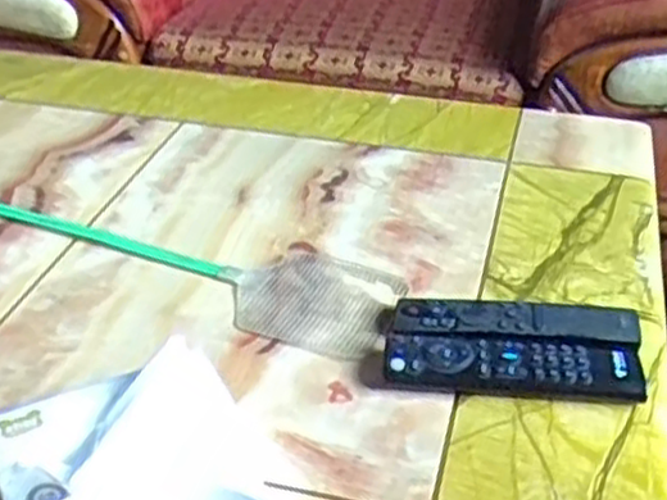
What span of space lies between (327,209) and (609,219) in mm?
237

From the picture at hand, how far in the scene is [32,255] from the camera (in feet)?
2.276

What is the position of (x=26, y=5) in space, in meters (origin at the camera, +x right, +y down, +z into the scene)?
(-0.449, -0.357, 1.324)

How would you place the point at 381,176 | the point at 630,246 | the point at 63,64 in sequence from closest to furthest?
the point at 630,246 → the point at 381,176 → the point at 63,64

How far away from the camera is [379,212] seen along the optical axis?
75.1 cm

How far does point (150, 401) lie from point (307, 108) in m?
0.518

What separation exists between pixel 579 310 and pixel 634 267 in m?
0.106

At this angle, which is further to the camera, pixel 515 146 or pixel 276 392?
pixel 515 146

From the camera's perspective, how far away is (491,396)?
56.0 cm

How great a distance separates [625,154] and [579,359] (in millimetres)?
358

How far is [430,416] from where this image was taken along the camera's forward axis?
0.545m

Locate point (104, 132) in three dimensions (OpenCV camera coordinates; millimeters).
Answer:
(-221, -114, 876)

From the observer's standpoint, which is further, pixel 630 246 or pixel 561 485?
pixel 630 246

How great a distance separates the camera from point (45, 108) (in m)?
0.914

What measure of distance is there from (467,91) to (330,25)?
23.4cm

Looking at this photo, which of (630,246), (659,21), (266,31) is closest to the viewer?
(630,246)

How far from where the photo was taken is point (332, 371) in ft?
1.909

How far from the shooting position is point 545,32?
1.201 metres

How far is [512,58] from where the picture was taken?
122.8 centimetres

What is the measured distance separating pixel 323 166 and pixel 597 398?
35.2 centimetres

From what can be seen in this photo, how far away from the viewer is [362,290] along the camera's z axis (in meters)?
0.660

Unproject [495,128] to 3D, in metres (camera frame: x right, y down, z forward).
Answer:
(0.158, -0.118, 0.874)

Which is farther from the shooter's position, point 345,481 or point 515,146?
point 515,146
